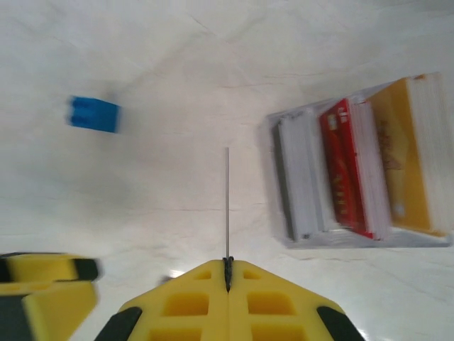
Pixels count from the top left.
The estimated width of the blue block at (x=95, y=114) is 3.1 centimeters.
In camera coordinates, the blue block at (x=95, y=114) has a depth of 28.5 centimeters.
